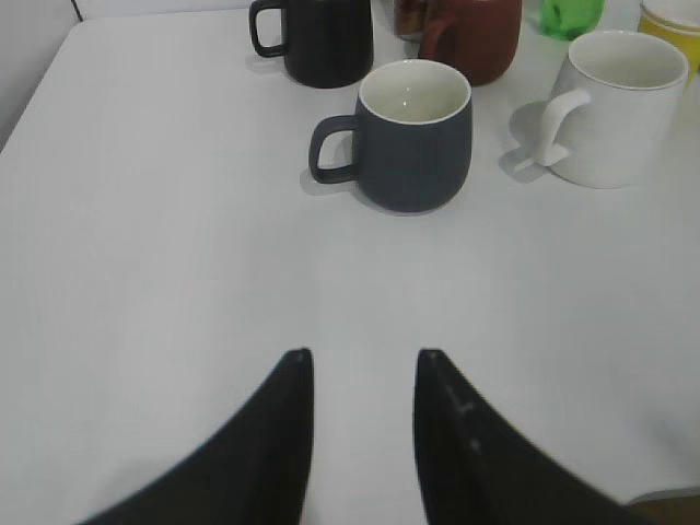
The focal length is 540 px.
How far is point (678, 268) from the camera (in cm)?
36.0
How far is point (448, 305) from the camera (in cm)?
34.6
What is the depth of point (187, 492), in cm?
6.7
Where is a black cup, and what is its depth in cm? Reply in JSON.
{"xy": [415, 133], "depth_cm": 35.0}
